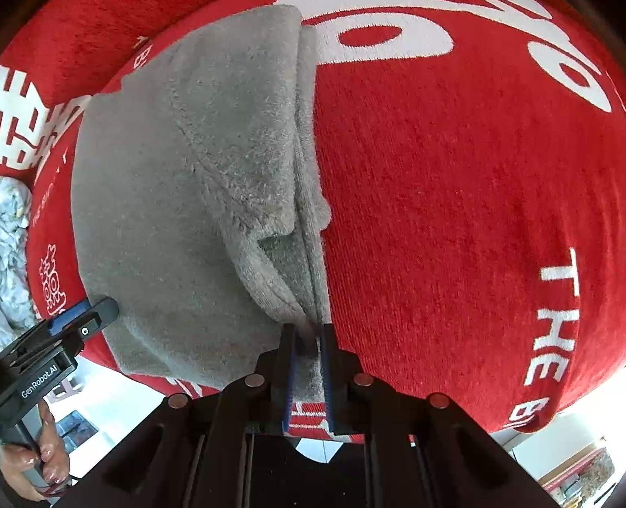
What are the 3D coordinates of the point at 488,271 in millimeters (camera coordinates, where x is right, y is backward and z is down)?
(99, -115, 8)

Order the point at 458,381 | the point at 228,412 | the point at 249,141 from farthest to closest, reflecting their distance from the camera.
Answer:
1. the point at 458,381
2. the point at 249,141
3. the point at 228,412

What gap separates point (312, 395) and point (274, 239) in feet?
0.277

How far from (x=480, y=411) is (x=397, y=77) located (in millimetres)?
237

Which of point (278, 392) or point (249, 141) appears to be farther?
point (249, 141)

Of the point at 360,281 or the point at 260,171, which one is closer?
the point at 260,171

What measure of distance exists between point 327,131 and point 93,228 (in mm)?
175

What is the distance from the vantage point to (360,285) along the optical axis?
0.136 meters

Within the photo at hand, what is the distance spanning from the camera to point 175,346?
0.130 metres

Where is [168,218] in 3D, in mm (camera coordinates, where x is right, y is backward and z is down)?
(-77, -116, -20)

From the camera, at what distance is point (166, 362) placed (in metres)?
0.137

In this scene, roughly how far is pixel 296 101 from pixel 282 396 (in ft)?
0.404

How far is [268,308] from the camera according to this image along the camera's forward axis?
10.9 cm

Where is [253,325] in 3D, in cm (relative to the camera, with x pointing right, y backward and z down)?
(-3.0, -11.8, 3.6)

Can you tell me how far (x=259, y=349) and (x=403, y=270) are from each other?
87mm

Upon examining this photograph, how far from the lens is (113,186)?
0.123 meters

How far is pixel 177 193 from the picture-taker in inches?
4.45

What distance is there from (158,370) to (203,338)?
0.230 feet

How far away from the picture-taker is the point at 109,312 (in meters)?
0.136

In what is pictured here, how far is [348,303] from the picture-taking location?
0.139m

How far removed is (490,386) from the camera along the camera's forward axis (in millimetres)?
123

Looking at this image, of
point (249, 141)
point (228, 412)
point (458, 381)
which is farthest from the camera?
point (458, 381)
